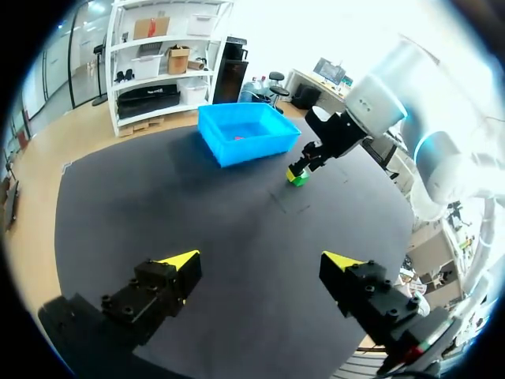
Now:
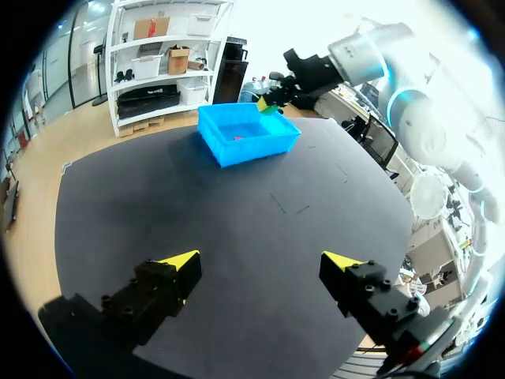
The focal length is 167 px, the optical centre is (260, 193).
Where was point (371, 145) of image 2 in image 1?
[371, 145]
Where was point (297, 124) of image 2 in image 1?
[297, 124]
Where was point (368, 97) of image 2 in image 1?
hidden
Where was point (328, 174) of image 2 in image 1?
[328, 174]
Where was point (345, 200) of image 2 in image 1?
[345, 200]
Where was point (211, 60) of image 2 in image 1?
[211, 60]
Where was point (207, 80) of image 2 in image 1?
[207, 80]
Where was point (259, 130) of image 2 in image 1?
[260, 130]
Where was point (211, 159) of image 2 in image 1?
[211, 158]
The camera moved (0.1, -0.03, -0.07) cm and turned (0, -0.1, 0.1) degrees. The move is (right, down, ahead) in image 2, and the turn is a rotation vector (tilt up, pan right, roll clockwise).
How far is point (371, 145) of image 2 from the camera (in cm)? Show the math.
Same point in image 1: (371, 145)
Lens distortion: too large to triangulate
Estimated depth ≈ 142.7 cm
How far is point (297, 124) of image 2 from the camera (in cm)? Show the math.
Same point in image 1: (297, 124)
Lens distortion: too large to triangulate
Estimated depth ≈ 60.5 cm
